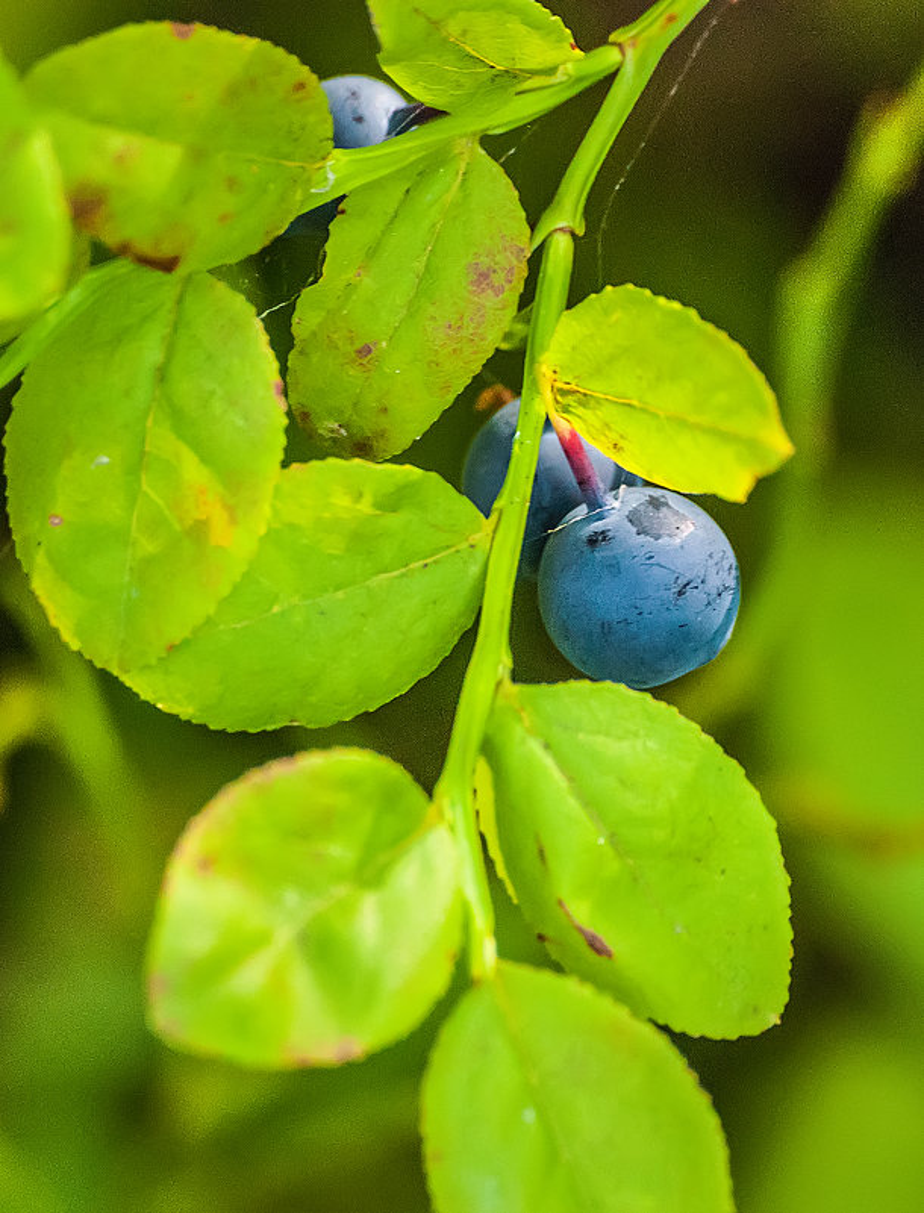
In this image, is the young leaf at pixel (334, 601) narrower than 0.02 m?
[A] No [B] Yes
[B]
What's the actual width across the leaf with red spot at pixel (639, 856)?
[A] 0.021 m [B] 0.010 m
[B]
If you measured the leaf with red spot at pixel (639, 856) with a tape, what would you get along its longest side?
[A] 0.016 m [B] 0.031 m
[A]
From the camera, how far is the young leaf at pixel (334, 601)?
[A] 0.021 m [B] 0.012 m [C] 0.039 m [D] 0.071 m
[D]
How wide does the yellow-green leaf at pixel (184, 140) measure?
0.010 m
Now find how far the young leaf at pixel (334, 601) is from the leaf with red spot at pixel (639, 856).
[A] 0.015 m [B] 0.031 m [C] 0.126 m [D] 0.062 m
[A]
